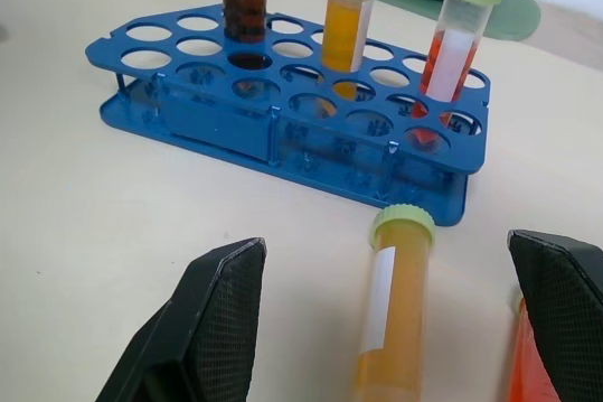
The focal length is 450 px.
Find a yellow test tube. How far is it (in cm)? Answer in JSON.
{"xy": [388, 377], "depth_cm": 17.9}
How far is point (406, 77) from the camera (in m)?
0.30
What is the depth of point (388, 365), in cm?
18.0
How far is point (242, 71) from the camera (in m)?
0.26
